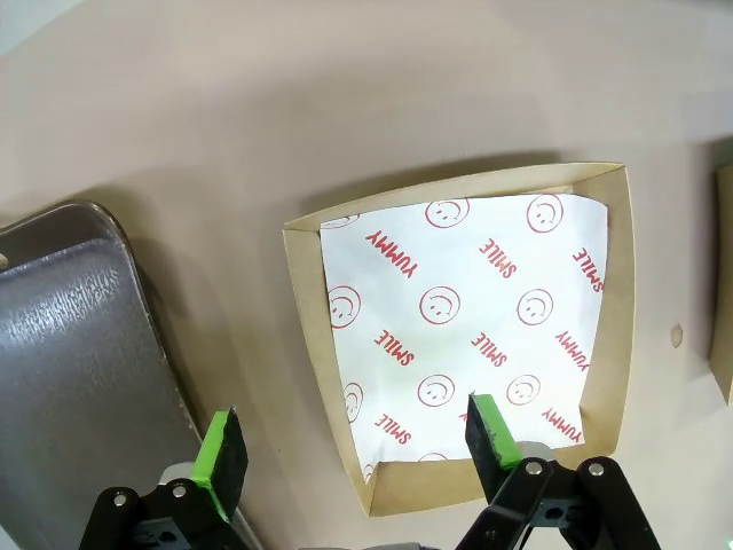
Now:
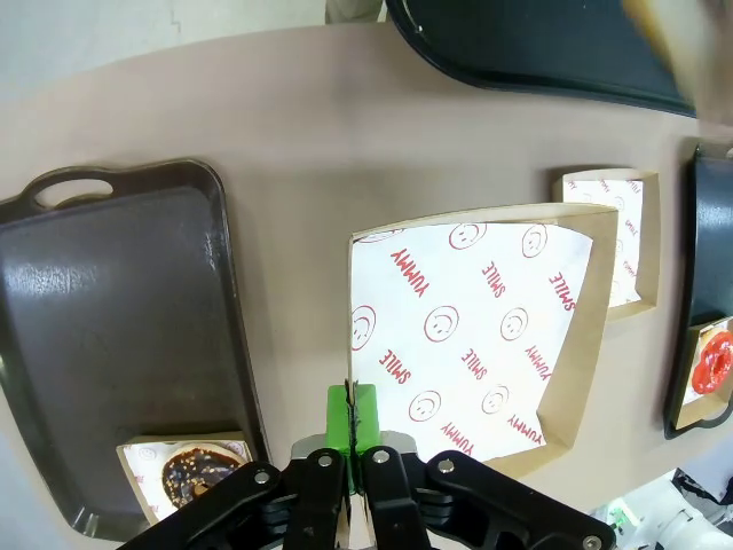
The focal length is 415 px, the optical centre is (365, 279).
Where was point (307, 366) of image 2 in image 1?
[336, 491]
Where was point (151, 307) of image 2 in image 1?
[97, 417]
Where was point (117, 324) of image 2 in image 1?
[65, 435]
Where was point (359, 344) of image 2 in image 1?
moved
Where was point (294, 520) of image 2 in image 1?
on the gripper
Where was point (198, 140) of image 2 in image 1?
[103, 157]
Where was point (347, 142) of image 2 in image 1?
[360, 118]
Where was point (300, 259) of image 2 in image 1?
[300, 343]
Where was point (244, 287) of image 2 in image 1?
[217, 389]
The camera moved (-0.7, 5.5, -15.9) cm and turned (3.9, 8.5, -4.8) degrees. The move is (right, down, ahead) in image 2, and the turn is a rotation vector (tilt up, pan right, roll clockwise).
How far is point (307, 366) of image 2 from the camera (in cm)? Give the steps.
Match in image 1: (336, 491)
Lens distortion: too large to triangulate
Estimated depth ≈ 35.9 cm
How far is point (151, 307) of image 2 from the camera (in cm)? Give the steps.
Match in image 1: (97, 417)
Lens distortion: too large to triangulate
Estimated depth ≈ 32.6 cm
